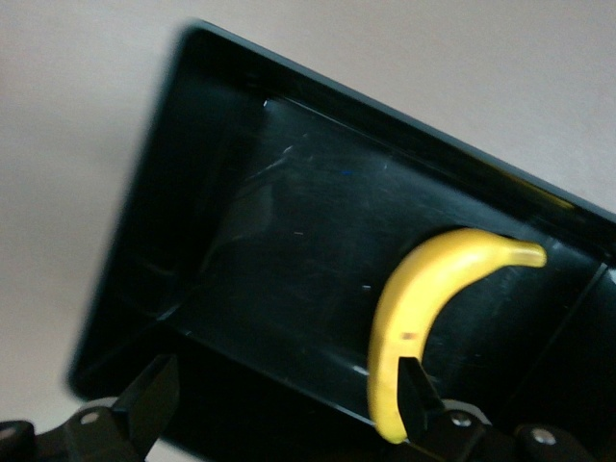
What distance is the spot at pixel 525,439 from the camera at? Measure in inches. -> 3.7
Give me the range from the camera to the spot at pixel 544,369. Measure in inches. -> 11.3
Give the depth of the spot at pixel 273,192 relative to the camera. Measure in inches. -> 11.5
please estimate depth for the spot at pixel 91,283
Measure in inches. -> 13.1
The spot at pixel 57,178 is how far from the spot at pixel 343,277? Measure in inches. -> 10.1
What's the distance from my viewpoint to the spot at pixel 246,129? Measure in inches. -> 11.2
Along the viewing direction, how far away is the spot at pixel 57,178? Measure in inches. -> 12.4
